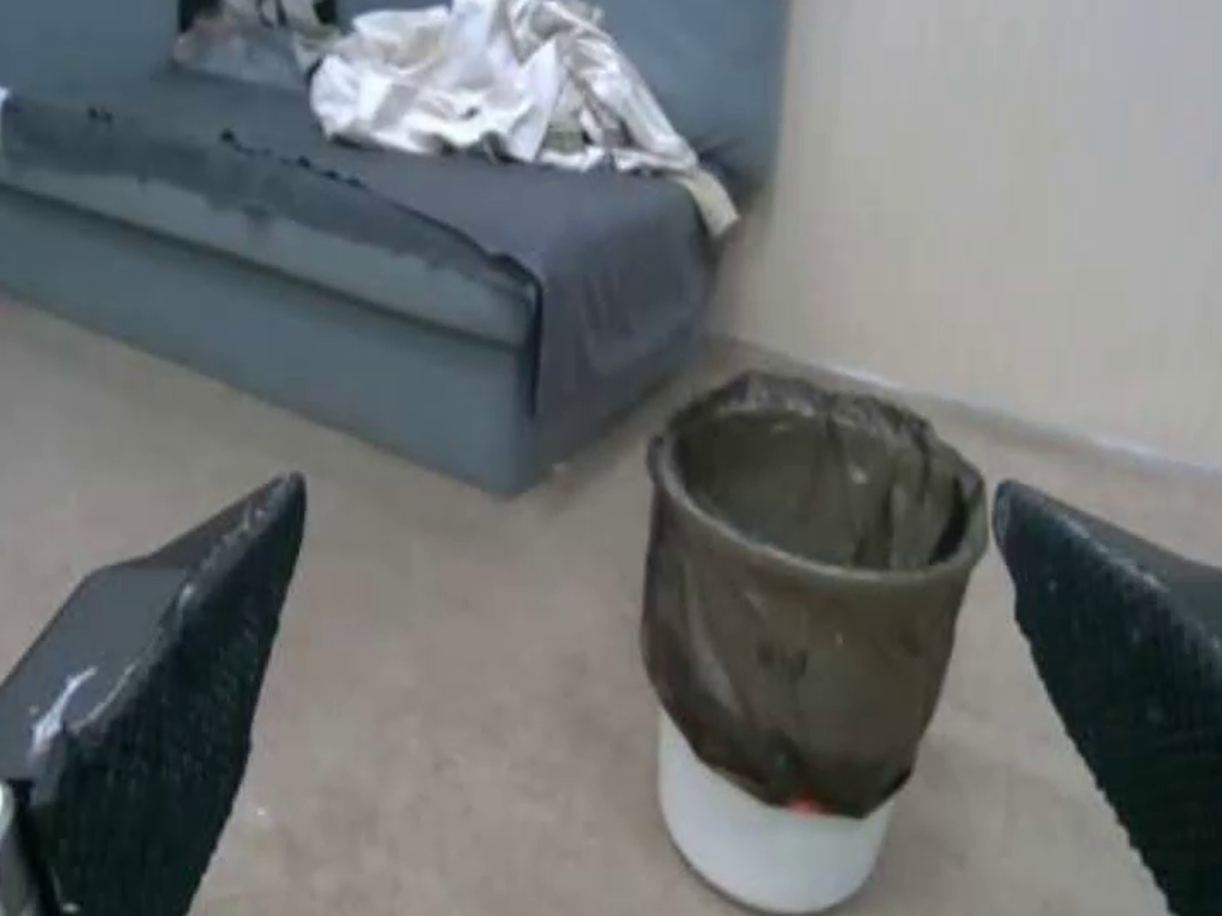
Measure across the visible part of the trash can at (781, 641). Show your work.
Actual size ≈ 21.5 cm
Edges: (645, 599), (938, 691)
Size in the image = √((938 - 645)² + (691 - 599)²) = 307 px
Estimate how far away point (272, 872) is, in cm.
62.7
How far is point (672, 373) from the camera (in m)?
1.486
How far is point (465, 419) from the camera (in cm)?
111.1
